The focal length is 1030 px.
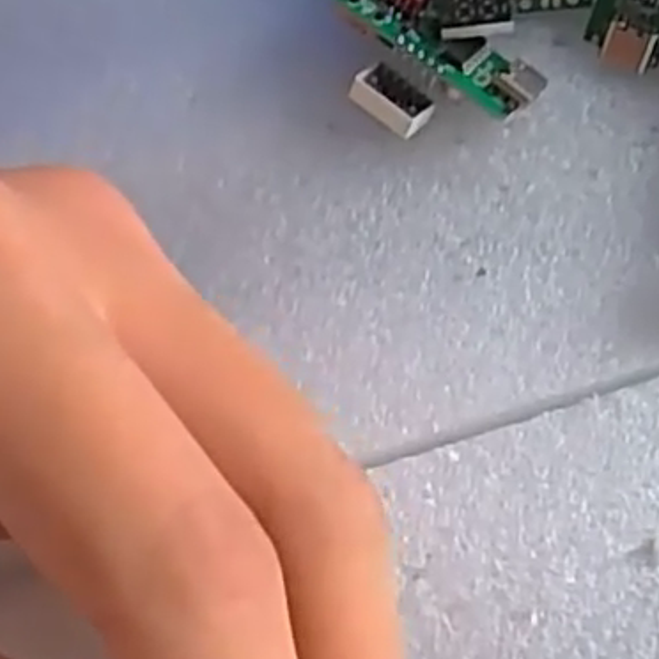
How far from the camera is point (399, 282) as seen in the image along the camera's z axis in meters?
0.17

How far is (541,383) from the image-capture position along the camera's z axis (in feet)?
0.53

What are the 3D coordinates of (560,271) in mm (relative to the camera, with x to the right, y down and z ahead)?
(38, -10, 166)

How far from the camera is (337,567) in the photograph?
0.12 m

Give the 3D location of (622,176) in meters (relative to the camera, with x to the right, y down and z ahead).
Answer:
(0.049, -0.026, 0.170)

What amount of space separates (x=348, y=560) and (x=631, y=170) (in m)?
0.09

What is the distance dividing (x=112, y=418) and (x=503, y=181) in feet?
0.30

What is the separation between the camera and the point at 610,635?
0.479ft

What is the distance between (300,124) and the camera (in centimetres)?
18.4

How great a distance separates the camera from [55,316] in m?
0.11

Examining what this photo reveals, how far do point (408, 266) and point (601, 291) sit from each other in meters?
0.03

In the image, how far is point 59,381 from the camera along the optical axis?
104 mm

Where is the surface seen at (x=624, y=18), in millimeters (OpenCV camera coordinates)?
(50, -53, 173)

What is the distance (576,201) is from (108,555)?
10.4cm

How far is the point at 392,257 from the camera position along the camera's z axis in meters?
0.17

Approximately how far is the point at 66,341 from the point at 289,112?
0.296 feet

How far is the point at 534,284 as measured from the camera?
166 millimetres

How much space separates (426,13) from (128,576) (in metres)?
0.11
